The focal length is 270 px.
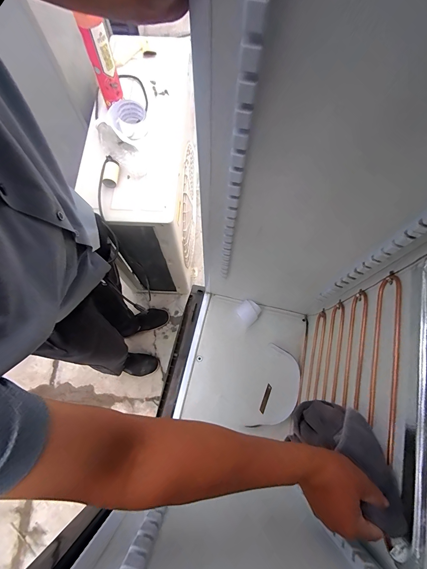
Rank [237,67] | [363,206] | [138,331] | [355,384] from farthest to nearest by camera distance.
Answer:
[138,331] > [355,384] > [363,206] > [237,67]

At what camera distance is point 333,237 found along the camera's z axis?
0.587 meters

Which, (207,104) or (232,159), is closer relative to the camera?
(207,104)

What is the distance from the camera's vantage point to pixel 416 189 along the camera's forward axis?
392 mm

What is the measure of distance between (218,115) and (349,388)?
59.4cm

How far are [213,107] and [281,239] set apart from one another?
0.402m

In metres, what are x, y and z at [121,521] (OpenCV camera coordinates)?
(-0.120, 0.310, 0.351)

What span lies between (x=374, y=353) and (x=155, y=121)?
95.7 cm

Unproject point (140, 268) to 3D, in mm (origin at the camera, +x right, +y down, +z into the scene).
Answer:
(-311, -67, 1180)

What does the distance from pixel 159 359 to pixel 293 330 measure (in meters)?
0.680

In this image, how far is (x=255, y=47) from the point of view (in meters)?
0.255

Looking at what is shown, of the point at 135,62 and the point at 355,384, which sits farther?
the point at 135,62

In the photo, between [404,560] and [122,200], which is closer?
[404,560]

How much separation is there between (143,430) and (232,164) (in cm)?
36.3

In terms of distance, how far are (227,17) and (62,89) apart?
93.6 cm

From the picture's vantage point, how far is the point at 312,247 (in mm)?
642

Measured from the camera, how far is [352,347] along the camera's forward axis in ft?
2.124

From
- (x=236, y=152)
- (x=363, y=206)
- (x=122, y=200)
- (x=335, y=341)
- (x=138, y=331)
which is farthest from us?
(x=138, y=331)

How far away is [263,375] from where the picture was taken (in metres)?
0.997

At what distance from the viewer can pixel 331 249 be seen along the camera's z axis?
0.611 meters

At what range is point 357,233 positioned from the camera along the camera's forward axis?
0.531 m

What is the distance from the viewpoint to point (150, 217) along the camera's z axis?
0.803 meters

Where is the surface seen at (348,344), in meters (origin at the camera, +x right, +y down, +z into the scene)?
(0.331, 0.148, 0.664)
